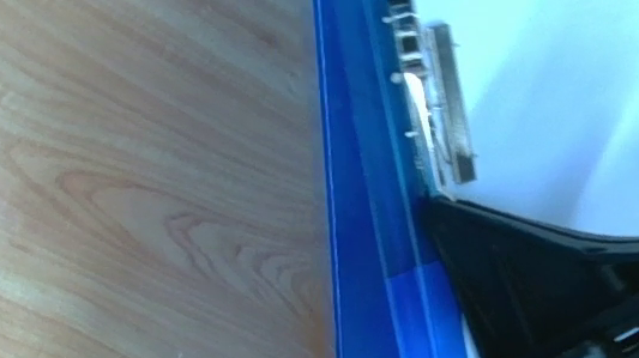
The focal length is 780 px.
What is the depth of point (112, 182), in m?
0.297
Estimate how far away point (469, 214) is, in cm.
33.6
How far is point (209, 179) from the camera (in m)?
0.312
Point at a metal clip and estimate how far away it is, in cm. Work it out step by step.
Pixel: (422, 41)
Edge pixels: (414, 12), (447, 194)
Size in pixels = sqrt((447 - 414)^2 + (194 - 12)^2) = 185 px
True size ≈ 7.8 cm
Depth = focal length * true size / size in pixels = 780 * 7.8 / 185 = 32.9 cm
